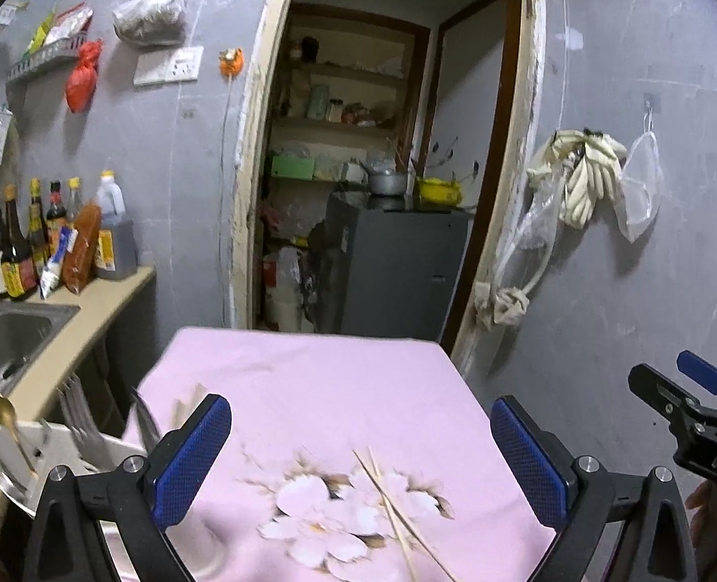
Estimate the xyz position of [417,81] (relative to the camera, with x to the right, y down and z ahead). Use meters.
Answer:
(0.367, -1.338, 1.649)

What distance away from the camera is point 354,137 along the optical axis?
74.40 inches

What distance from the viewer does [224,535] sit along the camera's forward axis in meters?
0.197

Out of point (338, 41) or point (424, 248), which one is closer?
point (424, 248)

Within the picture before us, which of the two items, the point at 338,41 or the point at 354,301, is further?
the point at 338,41

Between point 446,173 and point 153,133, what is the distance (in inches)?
45.56

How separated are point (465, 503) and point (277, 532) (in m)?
0.197

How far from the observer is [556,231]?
2.293ft

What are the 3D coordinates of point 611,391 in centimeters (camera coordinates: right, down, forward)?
(60.3, 22.9, 53.7)

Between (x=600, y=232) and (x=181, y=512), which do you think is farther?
(x=600, y=232)

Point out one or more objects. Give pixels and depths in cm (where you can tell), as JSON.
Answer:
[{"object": "white utensil holder", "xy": [49, 447]}, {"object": "open doorway", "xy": [376, 182], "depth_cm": 140.8}, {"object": "pink flowered tablecloth", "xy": [314, 386], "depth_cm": 40.6}, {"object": "golden spoon", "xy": [1, 414]}]

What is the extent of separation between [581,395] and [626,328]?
0.220 meters

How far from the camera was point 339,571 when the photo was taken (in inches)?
7.23

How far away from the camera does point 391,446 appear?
334mm

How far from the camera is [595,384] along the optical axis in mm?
590

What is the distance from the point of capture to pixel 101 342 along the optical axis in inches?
23.29

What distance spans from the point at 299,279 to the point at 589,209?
4.784 feet

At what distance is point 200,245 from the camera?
27.25 inches
